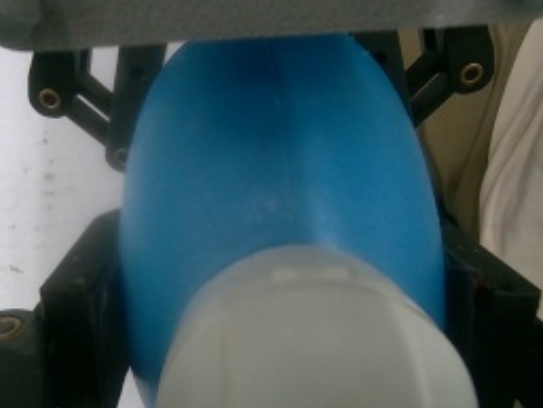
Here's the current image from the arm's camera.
Operator: I'm checking: the spot at [298, 153] further than 89 mm from the camera? Write 1 for yes and 0 for no.
Robot: 0
Operator: Tell me the distance from the viewpoint to the spot at [195, 282]. Report lengths in millimeters. Tell me briefly.
Robot: That's 68 mm.
Operator: Compute the depth of the spot at [415, 187] in camera coordinates. Report lengths in millimeters. Tell me briefly.
Robot: I'd estimate 79 mm.
Operator: How far away does the spot at [20, 364] sit from the point where this was shot in millimeters? Tell me briefly.
Robot: Its depth is about 58 mm.
